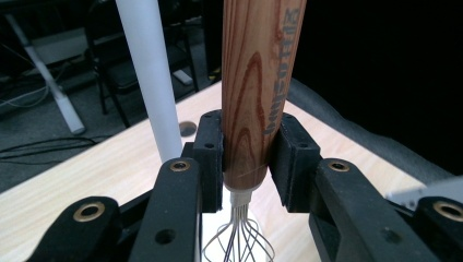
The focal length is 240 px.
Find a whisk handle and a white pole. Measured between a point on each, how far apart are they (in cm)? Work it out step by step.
Whisk handle: pixel (262, 22), depth ~ 6.6 cm
White pole: pixel (166, 122), depth ~ 16.0 cm
Offset across the image ~ 5.8 cm
Depth offset = 16.0 - 6.6 = 9.4 cm
Straight-line distance = sqrt(offset across the image**2 + depth offset**2) = sqrt(5.8**2 + 9.4**2) = 11.0 cm
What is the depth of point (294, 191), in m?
0.09
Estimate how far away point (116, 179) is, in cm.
43.3
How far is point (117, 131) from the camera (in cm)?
137.1
